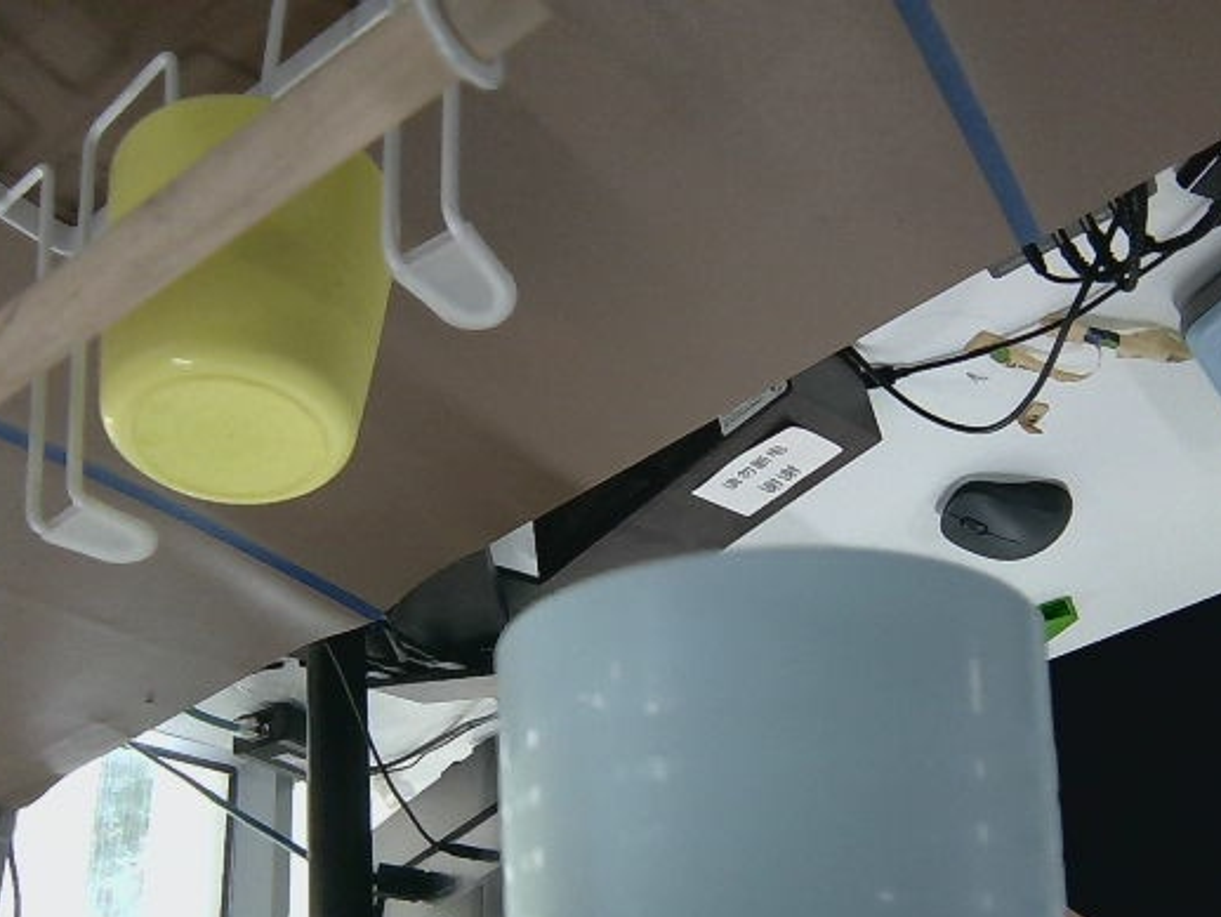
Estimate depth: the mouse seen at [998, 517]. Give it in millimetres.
813 millimetres
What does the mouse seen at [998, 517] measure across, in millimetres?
64 millimetres
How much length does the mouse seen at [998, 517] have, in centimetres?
9.9 centimetres
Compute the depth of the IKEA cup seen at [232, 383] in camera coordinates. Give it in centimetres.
24.2 centimetres
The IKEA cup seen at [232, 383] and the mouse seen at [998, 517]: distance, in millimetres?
660 millimetres
